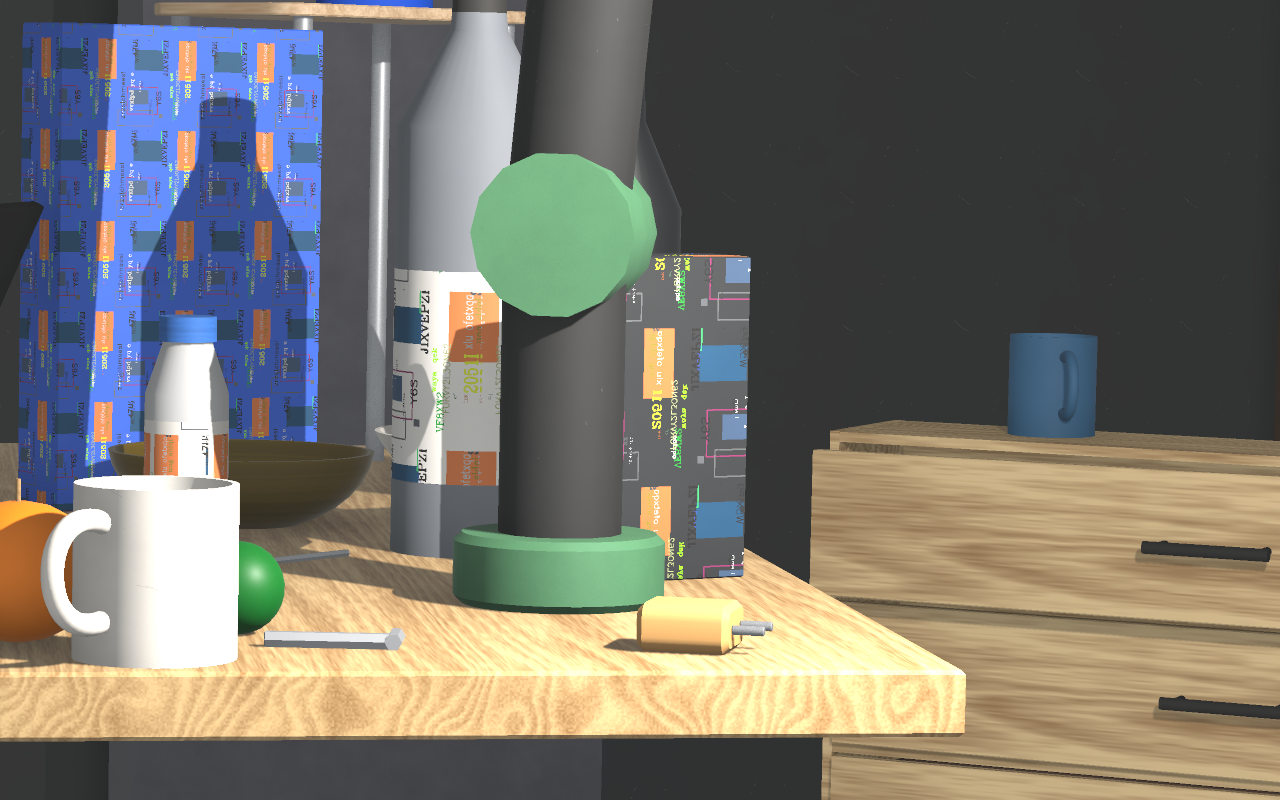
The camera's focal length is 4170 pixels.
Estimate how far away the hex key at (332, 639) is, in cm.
189.0
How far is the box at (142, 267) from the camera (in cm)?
258.0
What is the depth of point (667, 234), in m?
2.414
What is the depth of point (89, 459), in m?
2.467
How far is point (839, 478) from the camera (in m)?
3.692
